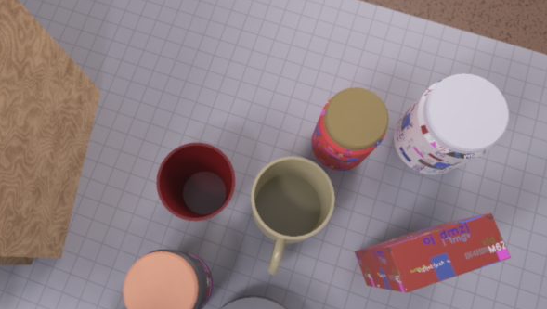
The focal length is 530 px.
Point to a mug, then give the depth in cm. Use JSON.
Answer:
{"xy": [291, 202], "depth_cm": 62.4}

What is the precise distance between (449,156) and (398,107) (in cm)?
13.2

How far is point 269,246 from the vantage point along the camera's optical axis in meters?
0.617

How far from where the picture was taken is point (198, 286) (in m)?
0.485

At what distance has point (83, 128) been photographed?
24.02 inches

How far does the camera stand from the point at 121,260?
609 mm

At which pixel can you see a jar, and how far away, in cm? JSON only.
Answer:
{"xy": [451, 124], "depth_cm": 52.5}

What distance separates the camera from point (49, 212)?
553 millimetres

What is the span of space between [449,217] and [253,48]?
1.022 feet

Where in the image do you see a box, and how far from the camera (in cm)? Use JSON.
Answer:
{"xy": [433, 254], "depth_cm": 45.7}

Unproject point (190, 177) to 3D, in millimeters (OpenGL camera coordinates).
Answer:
(-99, -28, -627)

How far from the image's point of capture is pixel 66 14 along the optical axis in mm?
670

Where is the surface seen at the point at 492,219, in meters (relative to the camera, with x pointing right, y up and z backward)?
(0.185, -0.055, -0.464)

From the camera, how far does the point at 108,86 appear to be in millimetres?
651

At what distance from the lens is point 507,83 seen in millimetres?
666

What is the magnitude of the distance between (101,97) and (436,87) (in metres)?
0.395
